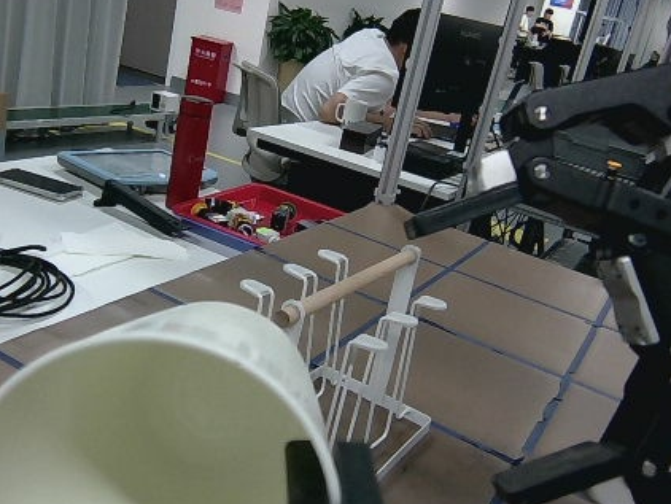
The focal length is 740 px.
(1) Is the gap between the camera and point column 544, row 500 smaller than 10 cm? True or false?
Solution: False.
(2) how far past point column 118, row 390 is point column 406, row 465, depth-wise
Answer in centimeters. Leave out the unit.
Solution: 50.3
(3) Point column 104, row 444 and point column 328, row 139: which one is nearer to the camera?
Solution: point column 104, row 444
(4) Point column 395, row 259 — depth? Answer in centimeters. Leave out the unit.
Solution: 70.2
(5) So is point column 495, row 404 further from the camera than 70 cm, would you say? True or false?
Solution: True.
(6) How far off is point column 104, row 444 from point column 406, row 465? Answer in centimeters. Leave out the unit.
Solution: 54.3
(7) In the actual world, point column 495, row 404 is how far from point column 118, row 390? Answer in centimeters. Leave out the unit.
Solution: 70.5
